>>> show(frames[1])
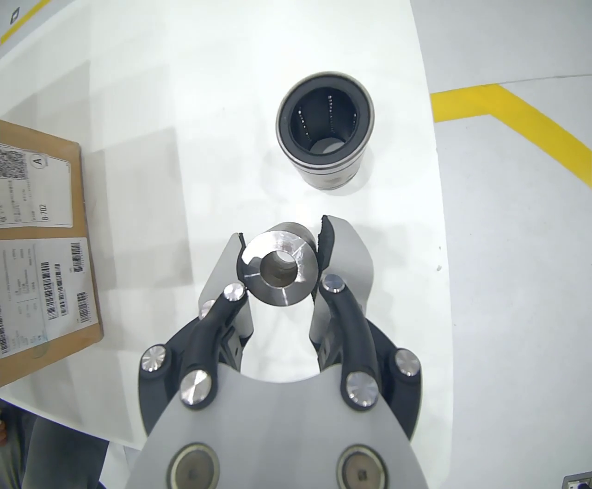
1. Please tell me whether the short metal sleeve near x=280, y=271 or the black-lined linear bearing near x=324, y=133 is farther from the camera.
the black-lined linear bearing
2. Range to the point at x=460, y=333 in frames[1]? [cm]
about 65.7cm
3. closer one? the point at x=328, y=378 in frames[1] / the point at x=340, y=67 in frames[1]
the point at x=328, y=378 in frames[1]
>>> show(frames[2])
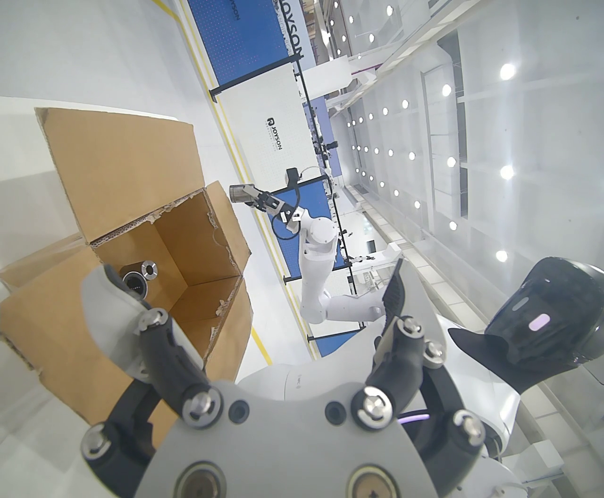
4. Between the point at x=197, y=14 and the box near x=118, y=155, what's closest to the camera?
the box near x=118, y=155
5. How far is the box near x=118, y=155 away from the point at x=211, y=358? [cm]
about 30.8cm
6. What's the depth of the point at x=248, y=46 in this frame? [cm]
about 240.5cm
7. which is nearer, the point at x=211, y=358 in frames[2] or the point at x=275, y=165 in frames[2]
the point at x=211, y=358 in frames[2]
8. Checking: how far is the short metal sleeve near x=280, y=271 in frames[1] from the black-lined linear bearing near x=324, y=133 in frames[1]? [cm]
about 11.9cm
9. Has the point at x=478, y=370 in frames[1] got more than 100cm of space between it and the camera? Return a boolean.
false
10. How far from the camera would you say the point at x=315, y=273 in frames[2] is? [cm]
about 68.7cm
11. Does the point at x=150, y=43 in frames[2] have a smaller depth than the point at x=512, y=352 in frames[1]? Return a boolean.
false
